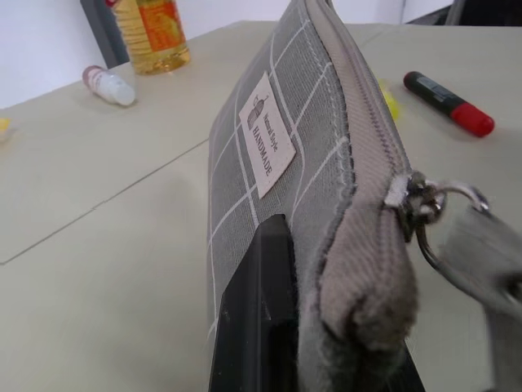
**How wide is the red marker at (474,120), so I know how far to open the claw in millimeters? Digits only.**
18

**What's the distance from my viewpoint to the white label at (271,149) in millimeters? Digits only.**
131

